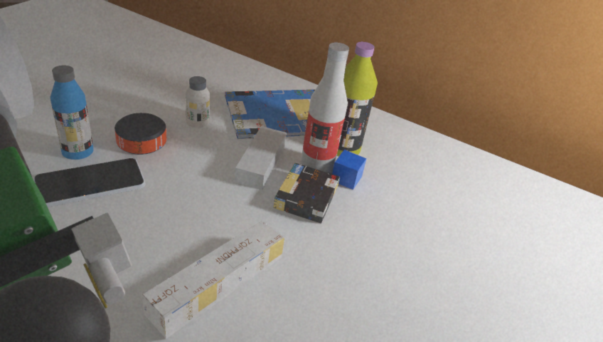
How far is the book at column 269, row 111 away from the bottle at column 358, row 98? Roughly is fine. That's roughly 0.22 m.
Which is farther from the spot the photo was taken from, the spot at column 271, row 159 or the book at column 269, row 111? My answer is the book at column 269, row 111.
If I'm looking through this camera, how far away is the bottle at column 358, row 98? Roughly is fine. Looks like 0.85 m.
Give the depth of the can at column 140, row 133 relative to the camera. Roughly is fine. 0.85 m from the camera.
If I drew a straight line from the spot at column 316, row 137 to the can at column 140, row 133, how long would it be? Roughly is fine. Somewhere around 0.30 m.
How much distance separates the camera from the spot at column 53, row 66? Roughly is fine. I'd estimate 1.05 m.
